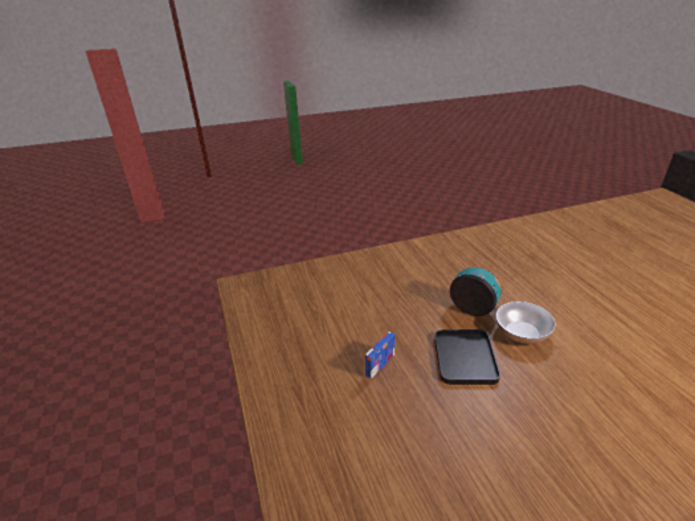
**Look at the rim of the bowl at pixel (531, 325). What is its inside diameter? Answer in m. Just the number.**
0.092

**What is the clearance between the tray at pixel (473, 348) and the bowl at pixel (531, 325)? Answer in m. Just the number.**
0.021

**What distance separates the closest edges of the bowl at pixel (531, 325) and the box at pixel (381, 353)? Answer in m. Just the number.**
0.178

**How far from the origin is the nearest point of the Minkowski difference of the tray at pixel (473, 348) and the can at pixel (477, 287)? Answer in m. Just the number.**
0.038

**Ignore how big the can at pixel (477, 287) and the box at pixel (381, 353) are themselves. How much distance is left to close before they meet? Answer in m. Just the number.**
0.155

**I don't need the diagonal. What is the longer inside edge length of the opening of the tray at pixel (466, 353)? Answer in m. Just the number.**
0.109

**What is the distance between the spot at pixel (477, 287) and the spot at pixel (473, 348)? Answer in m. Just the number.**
0.104

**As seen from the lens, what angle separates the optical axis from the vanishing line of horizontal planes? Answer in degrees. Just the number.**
32

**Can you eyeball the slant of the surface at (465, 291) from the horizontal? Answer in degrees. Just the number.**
90

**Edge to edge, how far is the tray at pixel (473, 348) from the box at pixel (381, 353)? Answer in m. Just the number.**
0.068

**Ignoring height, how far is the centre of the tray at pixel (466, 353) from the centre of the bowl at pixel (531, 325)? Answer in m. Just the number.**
0.121

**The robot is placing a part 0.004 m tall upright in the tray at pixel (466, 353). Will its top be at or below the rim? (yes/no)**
yes

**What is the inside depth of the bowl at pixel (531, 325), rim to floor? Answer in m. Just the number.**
0.028

